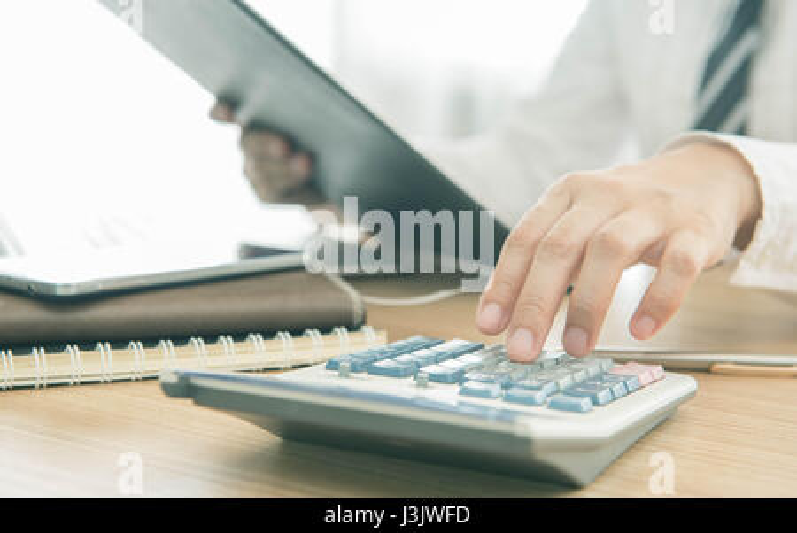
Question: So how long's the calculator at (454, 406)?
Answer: 183mm

